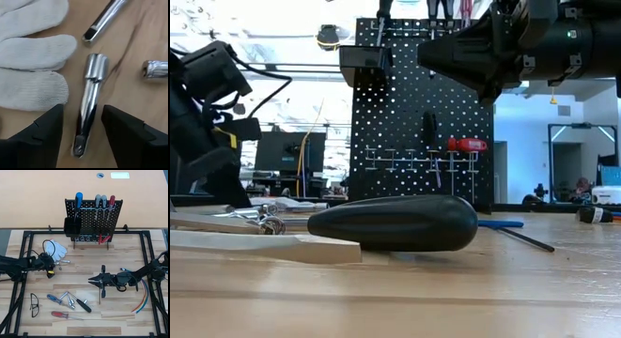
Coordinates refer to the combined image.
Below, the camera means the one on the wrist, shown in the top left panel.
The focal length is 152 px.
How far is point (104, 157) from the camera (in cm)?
9.2
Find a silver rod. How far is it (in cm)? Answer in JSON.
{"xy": [104, 19], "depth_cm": 11.0}
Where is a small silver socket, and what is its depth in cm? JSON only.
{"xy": [160, 70], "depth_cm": 9.5}
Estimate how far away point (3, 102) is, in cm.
10.0
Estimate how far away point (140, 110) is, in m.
0.096
